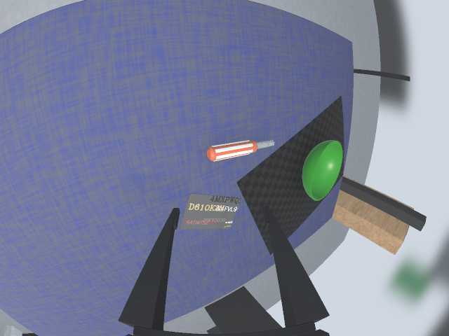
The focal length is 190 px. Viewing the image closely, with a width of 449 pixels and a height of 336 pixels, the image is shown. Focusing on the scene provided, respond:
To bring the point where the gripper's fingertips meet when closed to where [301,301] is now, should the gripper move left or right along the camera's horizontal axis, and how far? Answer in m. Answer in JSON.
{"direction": "right", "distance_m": 0.044}

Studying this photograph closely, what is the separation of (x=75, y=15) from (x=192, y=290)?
0.433 metres

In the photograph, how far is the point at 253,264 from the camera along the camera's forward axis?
1.230 ft

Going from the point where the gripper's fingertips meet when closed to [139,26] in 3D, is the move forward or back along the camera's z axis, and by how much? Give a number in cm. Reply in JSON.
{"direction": "back", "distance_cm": 1.8}

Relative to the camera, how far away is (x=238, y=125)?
9.08 inches

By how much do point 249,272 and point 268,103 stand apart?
1.164 feet

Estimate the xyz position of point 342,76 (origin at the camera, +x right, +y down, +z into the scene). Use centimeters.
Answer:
(26.5, -20.5, 32.9)

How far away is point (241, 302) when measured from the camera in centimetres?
205.1

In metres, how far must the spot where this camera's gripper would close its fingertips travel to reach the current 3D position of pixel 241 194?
0.129

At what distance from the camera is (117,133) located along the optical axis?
16.0 centimetres

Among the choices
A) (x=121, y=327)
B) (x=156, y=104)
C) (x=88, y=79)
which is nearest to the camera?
(x=88, y=79)

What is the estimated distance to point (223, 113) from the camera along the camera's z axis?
213 mm

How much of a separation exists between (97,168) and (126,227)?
0.080 m

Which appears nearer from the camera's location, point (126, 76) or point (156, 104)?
point (126, 76)

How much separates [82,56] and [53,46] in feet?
0.118

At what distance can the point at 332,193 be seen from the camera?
18.92 inches

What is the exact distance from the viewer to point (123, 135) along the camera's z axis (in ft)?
0.537

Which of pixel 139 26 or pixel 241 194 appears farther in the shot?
pixel 241 194

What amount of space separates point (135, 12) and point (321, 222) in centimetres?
63.1

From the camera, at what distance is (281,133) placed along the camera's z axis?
27.7 cm

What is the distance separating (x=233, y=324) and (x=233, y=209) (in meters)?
2.392

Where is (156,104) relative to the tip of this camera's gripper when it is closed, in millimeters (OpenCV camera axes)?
(-64, -96, 23)

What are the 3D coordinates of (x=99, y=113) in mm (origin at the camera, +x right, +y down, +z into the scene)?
(-117, -51, 143)

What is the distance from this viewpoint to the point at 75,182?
0.487 feet

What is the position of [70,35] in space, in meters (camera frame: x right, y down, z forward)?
(-0.140, -0.120, 0.099)

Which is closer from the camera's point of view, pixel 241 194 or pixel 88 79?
pixel 88 79

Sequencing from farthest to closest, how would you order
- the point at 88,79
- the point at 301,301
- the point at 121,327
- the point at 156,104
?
the point at 121,327, the point at 156,104, the point at 88,79, the point at 301,301
